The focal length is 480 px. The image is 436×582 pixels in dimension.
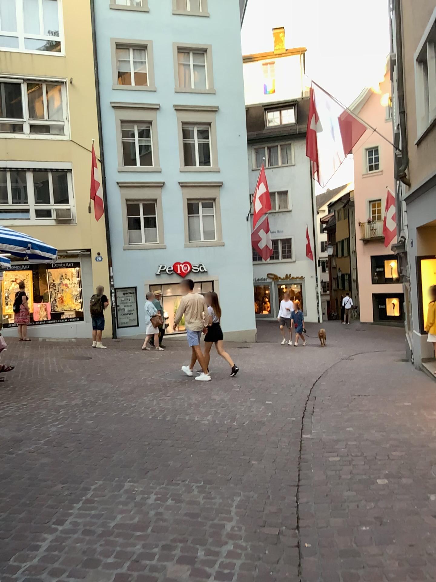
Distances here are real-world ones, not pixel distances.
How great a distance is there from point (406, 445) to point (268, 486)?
1493 millimetres

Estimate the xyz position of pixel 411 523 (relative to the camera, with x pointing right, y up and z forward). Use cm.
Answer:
(114, -140, 284)

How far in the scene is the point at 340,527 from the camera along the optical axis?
2.85 meters

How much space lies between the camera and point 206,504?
3160 millimetres

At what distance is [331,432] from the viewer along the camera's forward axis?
15.6 feet

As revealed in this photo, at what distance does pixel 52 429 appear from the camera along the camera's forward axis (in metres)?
4.73

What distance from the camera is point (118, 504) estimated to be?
313 centimetres

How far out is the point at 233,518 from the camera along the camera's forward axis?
9.78 ft

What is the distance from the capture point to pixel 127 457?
4.03 meters

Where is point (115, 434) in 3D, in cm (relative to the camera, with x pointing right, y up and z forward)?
(-97, -143, 463)

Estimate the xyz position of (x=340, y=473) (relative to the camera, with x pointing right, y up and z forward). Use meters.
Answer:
(0.95, -1.44, 3.69)

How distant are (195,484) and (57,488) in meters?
0.97

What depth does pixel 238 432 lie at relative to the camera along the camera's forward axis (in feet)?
15.8

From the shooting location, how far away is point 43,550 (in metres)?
2.59

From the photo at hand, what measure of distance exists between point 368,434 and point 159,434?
6.58 feet
